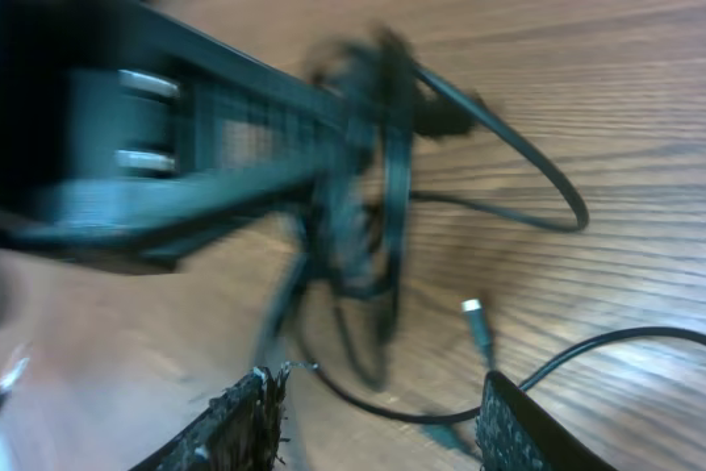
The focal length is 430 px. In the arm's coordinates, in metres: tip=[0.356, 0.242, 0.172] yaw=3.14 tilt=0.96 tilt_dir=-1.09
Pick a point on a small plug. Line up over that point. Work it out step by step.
Small plug: at (479, 328)
Where the gripper would land: (565, 401)
Offset right in the picture ≈ -0.046 m
Offset up in the picture ≈ 0.044 m
Picture right, in the arm's axes = (cos(yaw), sin(yaw)) = (cos(3.14), sin(3.14)) = (-1.000, 0.002)
Picture up, in the arm's axes = (-sin(yaw), cos(yaw)) = (-0.002, -1.000)
Move = offset right × picture right + offset up × picture up = -0.046 × (-1.000, 0.002) + 0.044 × (-0.002, -1.000) = (0.046, -0.044) m
Target = tip + move = (0.356, 0.242) + (0.046, -0.044) = (0.402, 0.198) m
Length of the move = √(0.046² + (-0.044)²) = 0.064 m
Already lined up (within 0.02 m)? 0.064 ≥ 0.02, so no
